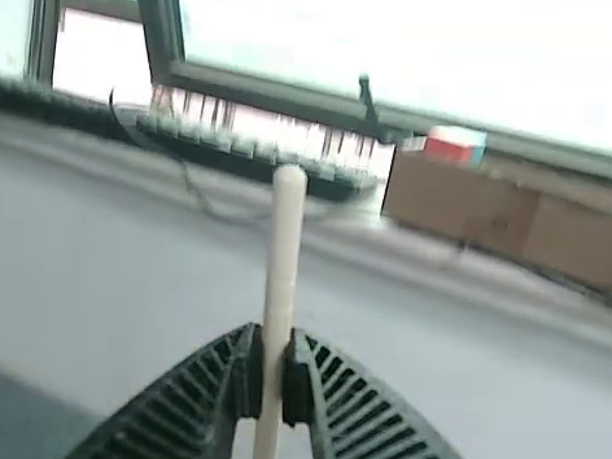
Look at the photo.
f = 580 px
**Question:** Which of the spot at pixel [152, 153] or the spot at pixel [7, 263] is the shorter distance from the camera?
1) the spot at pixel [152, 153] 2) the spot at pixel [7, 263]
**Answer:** 1

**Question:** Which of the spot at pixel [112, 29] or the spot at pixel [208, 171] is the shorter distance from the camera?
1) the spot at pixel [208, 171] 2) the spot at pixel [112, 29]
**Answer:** 1

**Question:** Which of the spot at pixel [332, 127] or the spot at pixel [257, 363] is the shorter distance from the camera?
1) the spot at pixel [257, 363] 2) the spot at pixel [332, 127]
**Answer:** 1

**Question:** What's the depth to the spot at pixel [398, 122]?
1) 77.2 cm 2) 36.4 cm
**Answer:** 1

